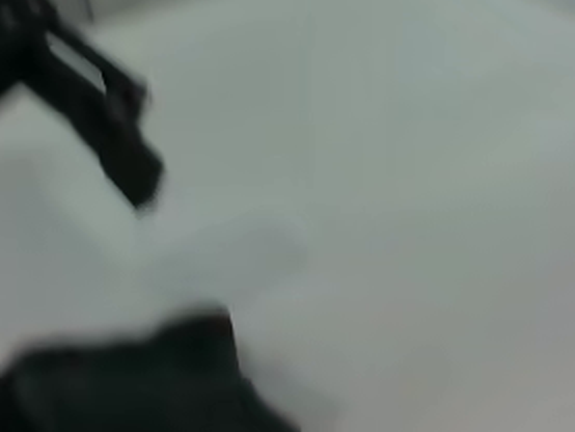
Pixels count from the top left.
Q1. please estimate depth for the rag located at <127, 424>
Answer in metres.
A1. The depth is 0.420 metres.

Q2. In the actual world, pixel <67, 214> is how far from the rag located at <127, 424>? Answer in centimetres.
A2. That's roughly 19.1 centimetres.

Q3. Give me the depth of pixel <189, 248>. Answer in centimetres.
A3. Estimated at 55.3 centimetres.

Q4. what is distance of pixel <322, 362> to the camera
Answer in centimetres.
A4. Close to 47.6 centimetres.

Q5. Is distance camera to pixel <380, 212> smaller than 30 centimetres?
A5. no

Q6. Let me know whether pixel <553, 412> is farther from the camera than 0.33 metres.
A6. yes

